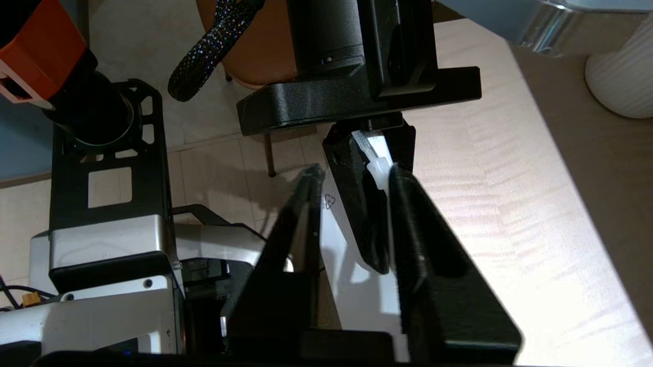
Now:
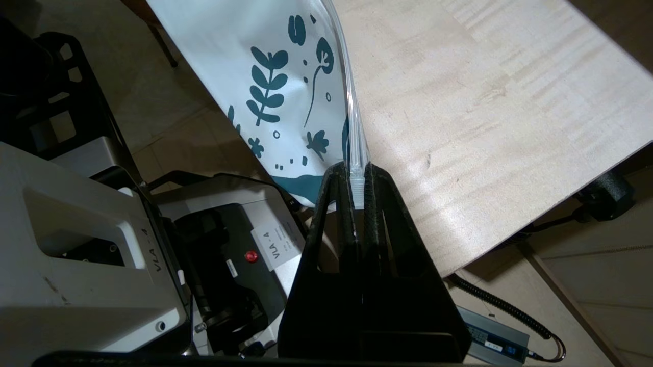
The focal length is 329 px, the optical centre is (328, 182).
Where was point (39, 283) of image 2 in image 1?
out of view
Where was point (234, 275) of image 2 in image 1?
[223, 334]
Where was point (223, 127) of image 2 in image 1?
[255, 159]
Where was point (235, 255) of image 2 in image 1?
[230, 314]
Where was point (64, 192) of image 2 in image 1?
[118, 330]
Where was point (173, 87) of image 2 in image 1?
[221, 101]
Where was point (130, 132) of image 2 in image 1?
[165, 130]
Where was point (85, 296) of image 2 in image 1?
out of view
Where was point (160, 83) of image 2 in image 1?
[209, 92]
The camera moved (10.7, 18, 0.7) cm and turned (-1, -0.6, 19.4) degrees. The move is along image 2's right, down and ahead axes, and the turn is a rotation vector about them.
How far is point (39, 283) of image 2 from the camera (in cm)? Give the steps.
Same point in image 1: out of view, so can't triangulate
Depth by eye ~ 22.0 cm
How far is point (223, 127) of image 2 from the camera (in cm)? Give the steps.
Same point in image 1: (255, 159)
Lens distortion: small
Without the rotation = (255, 159) rotated by (1, 0.6, -19.4) degrees = (254, 178)
Disparity in y = 178 - 127 = 51 px
Pixels from centre = 178 - 182 = -4 px
Depth = (focal length * move down - pixels from centre * move ahead) / disparity = (329 * 18 - (-4) * 0.7) / 51 = (5922 - (-2.8)) / 51 = 5924.8 / 51 = 116.2 cm
